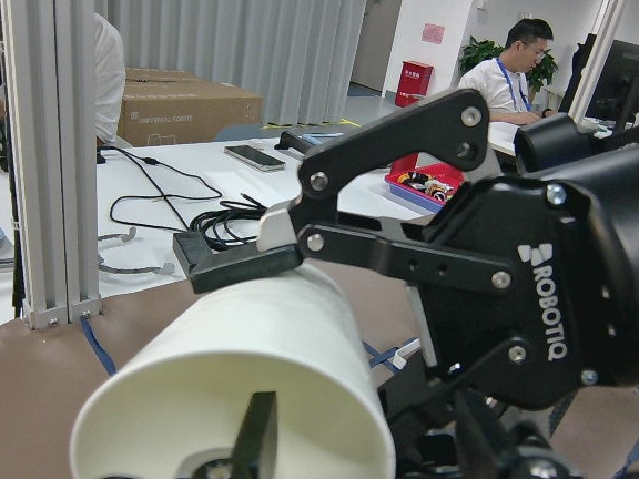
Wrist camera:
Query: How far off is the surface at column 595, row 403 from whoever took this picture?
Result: The surface at column 595, row 403 sits about 22.1 inches away.
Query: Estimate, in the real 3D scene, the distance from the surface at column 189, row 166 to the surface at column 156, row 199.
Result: Estimated: 8.1 inches.
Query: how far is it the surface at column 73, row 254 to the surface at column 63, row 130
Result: Somewhere around 4.8 inches.
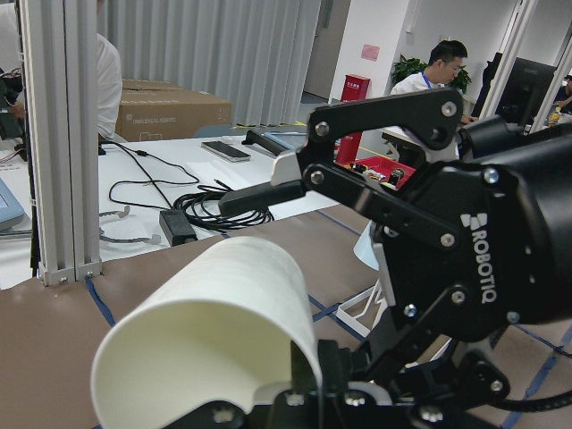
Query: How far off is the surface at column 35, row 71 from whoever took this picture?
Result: The surface at column 35, row 71 sits about 15.4 inches away.
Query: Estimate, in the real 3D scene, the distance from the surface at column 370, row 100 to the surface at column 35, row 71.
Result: Estimated: 14.4 inches.
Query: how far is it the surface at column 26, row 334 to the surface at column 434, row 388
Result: Somewhere around 16.7 inches.
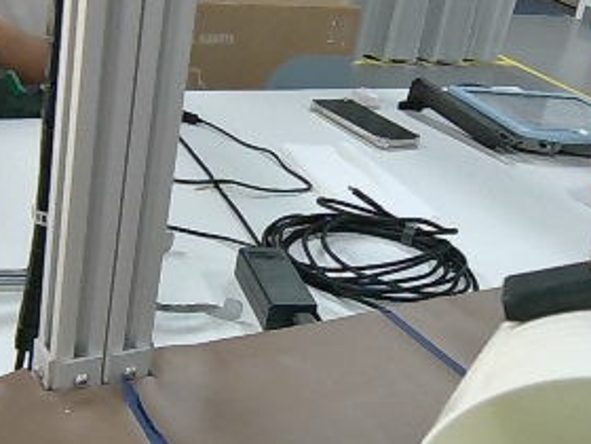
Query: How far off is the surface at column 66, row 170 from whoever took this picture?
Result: The surface at column 66, row 170 sits about 21.0 inches away.
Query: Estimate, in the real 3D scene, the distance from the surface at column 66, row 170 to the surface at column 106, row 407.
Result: Estimated: 5.9 inches.
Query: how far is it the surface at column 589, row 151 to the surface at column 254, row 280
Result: Somewhere around 29.9 inches.
